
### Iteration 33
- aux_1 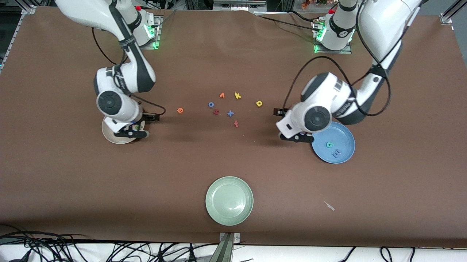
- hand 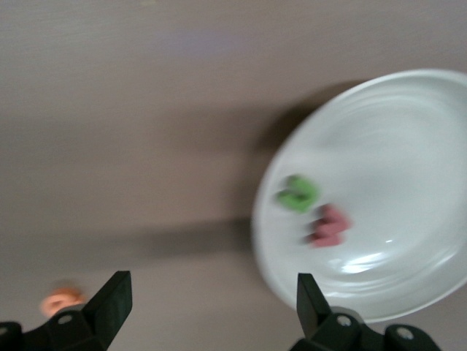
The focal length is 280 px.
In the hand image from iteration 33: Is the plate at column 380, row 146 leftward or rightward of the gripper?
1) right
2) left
1

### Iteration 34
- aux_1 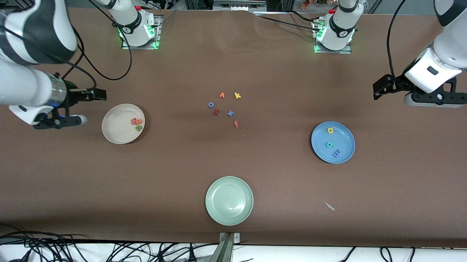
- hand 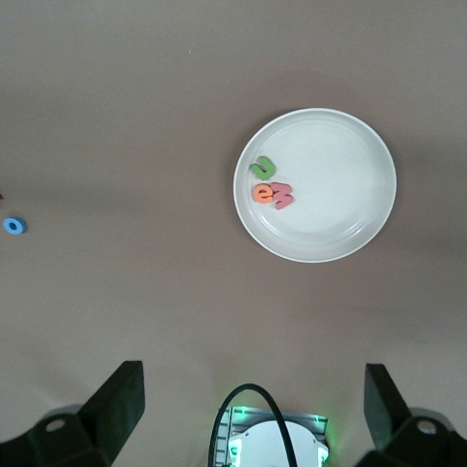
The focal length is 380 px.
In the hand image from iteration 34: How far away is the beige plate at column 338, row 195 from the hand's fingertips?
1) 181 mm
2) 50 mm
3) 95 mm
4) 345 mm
4
